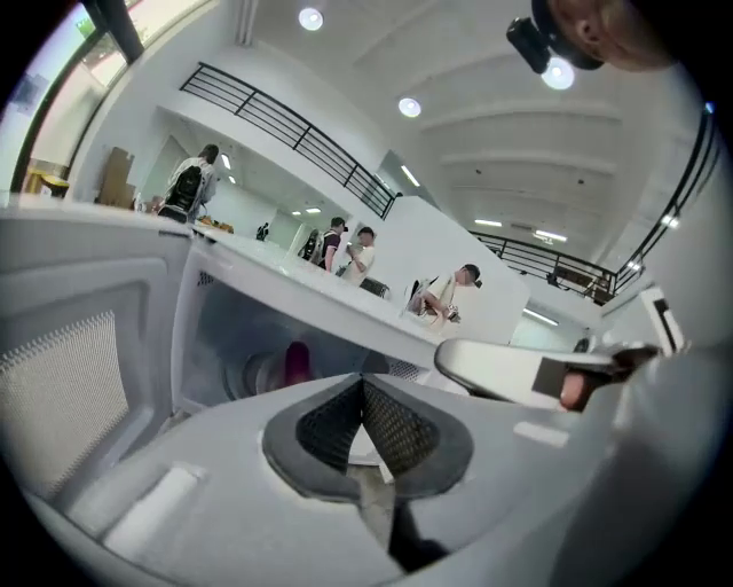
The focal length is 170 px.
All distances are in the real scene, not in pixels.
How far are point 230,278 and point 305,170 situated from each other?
4201 millimetres

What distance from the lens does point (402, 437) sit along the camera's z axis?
0.067m

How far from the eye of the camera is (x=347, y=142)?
11.064ft

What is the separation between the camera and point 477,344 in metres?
0.097

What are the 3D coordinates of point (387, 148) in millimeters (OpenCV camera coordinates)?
(643, -4074, 4014)

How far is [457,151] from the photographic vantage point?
154.82 inches

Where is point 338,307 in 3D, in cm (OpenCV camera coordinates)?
(-2.5, 1.4, 15.9)

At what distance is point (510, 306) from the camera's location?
2.525 m

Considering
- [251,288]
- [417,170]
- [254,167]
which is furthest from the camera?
[417,170]

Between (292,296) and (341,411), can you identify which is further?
(292,296)

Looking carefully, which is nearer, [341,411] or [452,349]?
[341,411]

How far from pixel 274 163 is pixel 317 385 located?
13.890 ft

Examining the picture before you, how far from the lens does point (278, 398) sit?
71 millimetres

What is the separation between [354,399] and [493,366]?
86mm

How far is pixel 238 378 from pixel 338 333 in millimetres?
219

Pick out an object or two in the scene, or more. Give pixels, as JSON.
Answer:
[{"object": "purple eggplant", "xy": [296, 362]}]

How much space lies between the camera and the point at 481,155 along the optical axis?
11.811 ft

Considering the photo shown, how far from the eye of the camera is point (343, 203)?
12.977 feet
